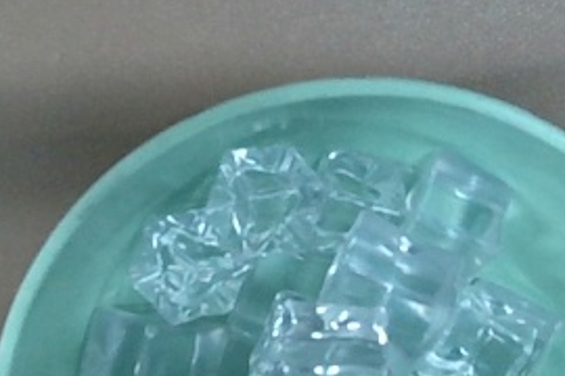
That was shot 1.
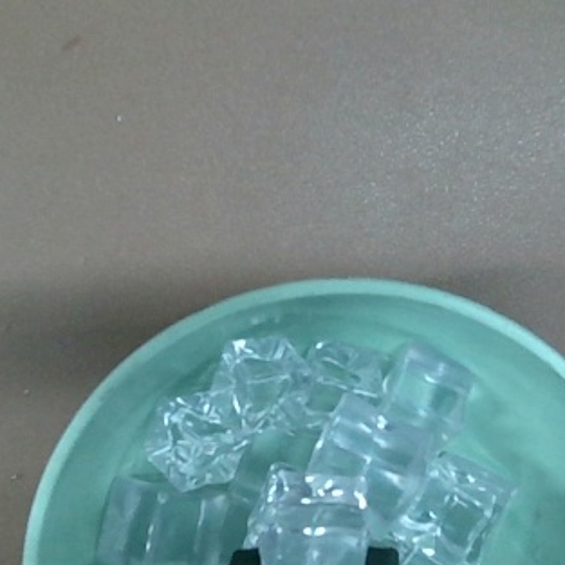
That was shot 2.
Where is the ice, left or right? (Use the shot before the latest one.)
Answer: right
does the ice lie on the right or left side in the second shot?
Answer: right
